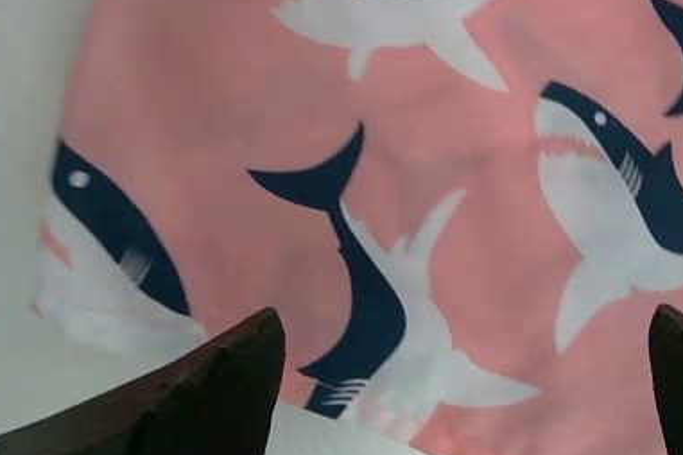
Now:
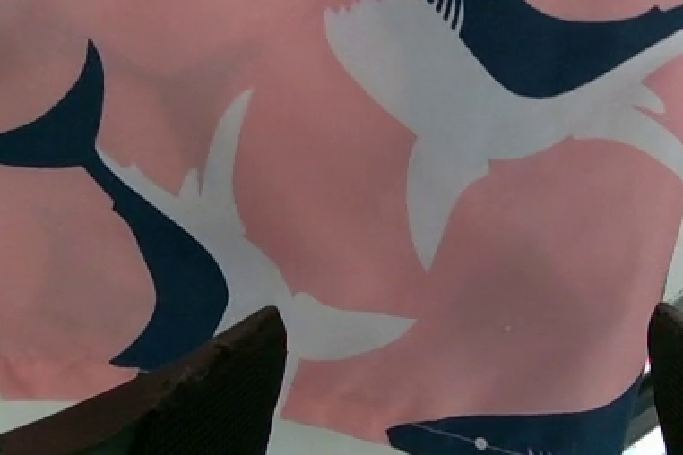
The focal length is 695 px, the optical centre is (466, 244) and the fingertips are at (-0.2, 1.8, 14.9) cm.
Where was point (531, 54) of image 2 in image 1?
[678, 223]
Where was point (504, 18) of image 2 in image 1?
[666, 195]
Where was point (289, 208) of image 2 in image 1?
[469, 284]
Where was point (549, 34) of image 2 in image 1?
out of view
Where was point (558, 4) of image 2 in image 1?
out of view
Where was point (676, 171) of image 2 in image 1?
out of view
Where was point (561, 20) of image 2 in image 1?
out of view
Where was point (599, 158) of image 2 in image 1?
out of view
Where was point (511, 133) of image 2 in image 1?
[652, 272]
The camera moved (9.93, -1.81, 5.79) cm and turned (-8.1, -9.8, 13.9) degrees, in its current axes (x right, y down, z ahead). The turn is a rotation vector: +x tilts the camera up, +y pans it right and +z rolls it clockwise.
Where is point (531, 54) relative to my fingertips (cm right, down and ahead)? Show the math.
In image 1: (678, 223)
Lens distortion: small
Corrected for the turn = (678, 223) rotated by (8.1, 9.8, -13.9) degrees = (796, 49)
Parallax in x = 796 - 531 = 265 px
Pixels from centre = 796 - 466 = 330 px
Depth = (focal length × move right - pixels from centre × move ahead) / parallax = (695 × 9.93 - 330 × 5.79) / 265 = (6901.35 - 1910.7) / 265 = 4990.65 / 265 = 18.8 cm
Right of the camera = (x - centre x) × depth / focal length = (531 - 466) × 18.8 / 695 = 1.8 cm
Down from the camera = (y - centre y) × depth / focal length = (54 - 244) × 18.8 / 695 = -5.1 cm
Offset = (right, down, depth) - fingertips = (1.8, -5.1, 18.8) - (-0.2, 1.8, 14.9) = (2.0, -6.9, 3.9) cm
Is that point where the fingertips would close? no
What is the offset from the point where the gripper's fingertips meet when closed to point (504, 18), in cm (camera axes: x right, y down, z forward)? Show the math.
In image 1: (666, 195)
Lens distortion: small
Corrected for the turn = (666, 195) rotated by (8.1, 9.8, -13.9) degrees = (777, 22)
Parallax in x = 777 - 504 = 273 px
Pixels from centre = 777 - 466 = 311 px
Depth = (focal length × move right - pixels from centre × move ahead) / parallax = (695 × 9.93 - 311 × 5.79) / 273 = (6901.35 - 1800.69) / 273 = 5100.66 / 273 = 18.7 cm
Right of the camera = (x - centre x) × depth / focal length = (504 - 466) × 18.7 / 695 = 1.0 cm
Down from the camera = (y - centre y) × depth / focal length = (18 - 244) × 18.7 / 695 = -6.1 cm
Offset = (right, down, depth) - fingertips = (1.0, -6.1, 18.7) - (-0.2, 1.8, 14.9) = (1.2, -7.9, 3.8) cm
Is that point where the fingertips would close? no
